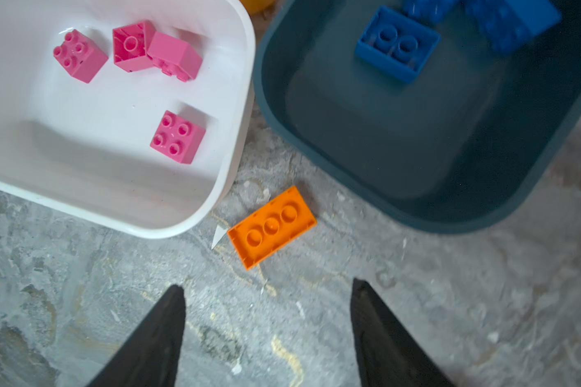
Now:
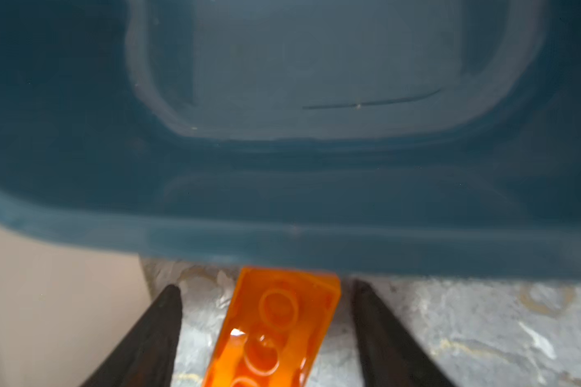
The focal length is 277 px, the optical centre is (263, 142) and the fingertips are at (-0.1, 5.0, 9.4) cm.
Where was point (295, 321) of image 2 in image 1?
[293, 222]
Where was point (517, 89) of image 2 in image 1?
[420, 198]
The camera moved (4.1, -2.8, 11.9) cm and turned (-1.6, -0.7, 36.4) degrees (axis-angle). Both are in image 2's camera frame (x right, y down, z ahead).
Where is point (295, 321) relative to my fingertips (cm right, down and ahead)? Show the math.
In image 1: (293, 222)
Lens distortion: small
Without the rotation = (293, 222) rotated by (1.6, 0.7, -36.4) degrees = (335, 180)
Shift in y = 180 - 321 = -141 px
Pixels from centre = 180 - 142 = 38 px
Depth = (focal length * move down - pixels from centre * move ahead) / shift = (277 * (-2.8) - 38 * 11.9) / (-141) = (-775.6 - 452.2) / (-141) = -1227.8 / (-141) = 8.7 cm
Right of the camera ≈ 1.0 cm
Down from the camera ≈ 5.3 cm
Offset = (right, down, depth) - fingertips = (1.0, 5.3, 8.7) - (-0.1, 5.0, 9.4) = (1.1, 0.3, -0.7) cm
Would closing now pinch that exact spot? yes
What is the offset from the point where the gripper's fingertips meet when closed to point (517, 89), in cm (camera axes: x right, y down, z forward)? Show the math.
In image 1: (420, 198)
Lens distortion: small
Without the rotation = (420, 198) rotated by (1.6, 0.7, -36.4) degrees = (425, 85)
Shift in x = 425 - 517 = -92 px
Pixels from centre = 425 - 263 = 162 px
Depth = (focal length * move right - pixels from centre * move ahead) / shift = (277 * 4.1 - 162 * 11.9) / (-92) = (1135.7 - 1927.8) / (-92) = -792.1 / (-92) = 8.6 cm
Right of the camera = (x - centre x) * depth / focal length = (517 - 263) * 8.6 / 277 = 7.9 cm
Down from the camera = (y - centre y) * depth / focal length = (89 - 142) * 8.6 / 277 = -1.6 cm
Offset = (right, down, depth) - fingertips = (7.9, -1.6, 8.6) - (-0.1, 5.0, 9.4) = (8.0, -6.6, -0.8) cm
Would closing now pinch that exact spot? no
